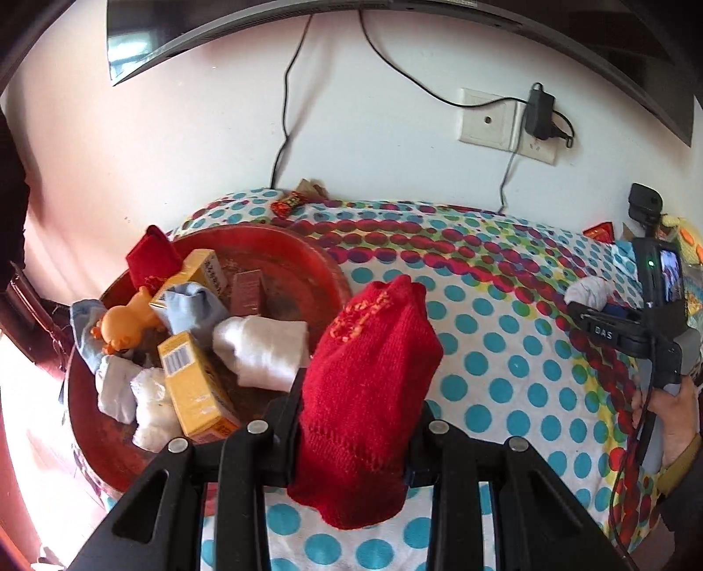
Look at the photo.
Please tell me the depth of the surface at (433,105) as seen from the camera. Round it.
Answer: 0.29 metres
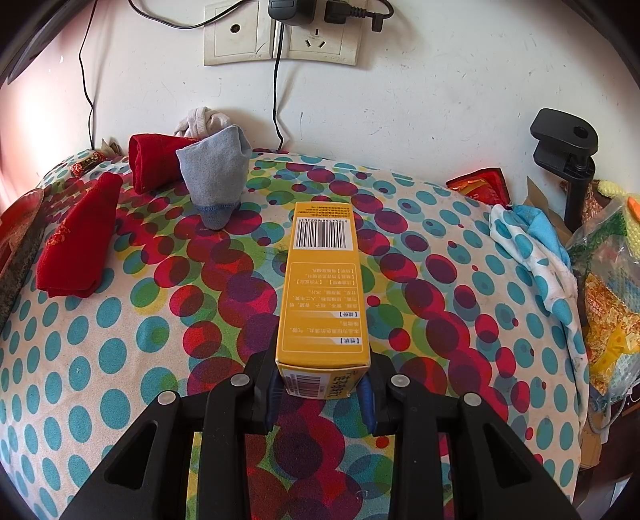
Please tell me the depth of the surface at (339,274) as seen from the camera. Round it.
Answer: 0.09 metres
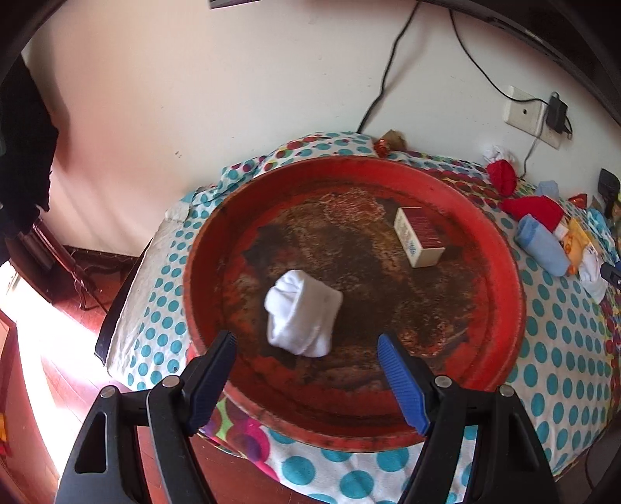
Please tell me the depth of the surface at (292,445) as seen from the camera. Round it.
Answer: 0.13 metres
